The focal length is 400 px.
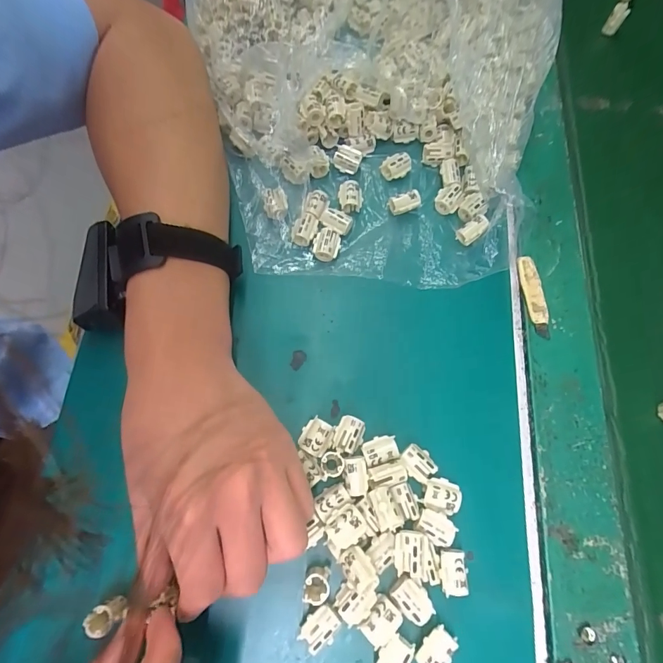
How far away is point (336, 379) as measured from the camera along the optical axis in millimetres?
277

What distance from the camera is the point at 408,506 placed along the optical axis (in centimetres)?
24.0

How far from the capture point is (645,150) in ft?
1.193

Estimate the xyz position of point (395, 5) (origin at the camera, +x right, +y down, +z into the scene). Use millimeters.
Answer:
(54, -275, 341)

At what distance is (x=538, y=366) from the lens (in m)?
0.277

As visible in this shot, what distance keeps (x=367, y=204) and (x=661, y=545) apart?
0.982ft

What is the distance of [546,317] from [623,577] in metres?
0.164

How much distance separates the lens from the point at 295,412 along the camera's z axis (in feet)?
0.873

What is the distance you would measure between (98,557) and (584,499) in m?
0.298

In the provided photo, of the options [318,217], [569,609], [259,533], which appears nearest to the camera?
[259,533]

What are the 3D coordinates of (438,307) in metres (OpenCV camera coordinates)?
(0.076, -0.017, 0.285)

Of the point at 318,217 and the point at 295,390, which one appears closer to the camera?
the point at 295,390

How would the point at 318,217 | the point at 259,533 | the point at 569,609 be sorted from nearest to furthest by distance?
1. the point at 259,533
2. the point at 569,609
3. the point at 318,217

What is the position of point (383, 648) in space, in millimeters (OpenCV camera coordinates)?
(28, 171, 218)

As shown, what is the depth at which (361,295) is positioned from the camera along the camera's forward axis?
0.945 feet

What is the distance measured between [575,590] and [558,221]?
252 mm

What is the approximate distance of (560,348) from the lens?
0.283 m

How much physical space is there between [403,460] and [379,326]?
0.092 metres

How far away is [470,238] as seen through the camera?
0.295 metres

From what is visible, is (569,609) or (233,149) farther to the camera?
(233,149)

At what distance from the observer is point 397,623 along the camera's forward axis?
8.73 inches

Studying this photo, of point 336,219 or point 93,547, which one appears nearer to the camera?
point 93,547

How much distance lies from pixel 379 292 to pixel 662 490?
0.225 meters
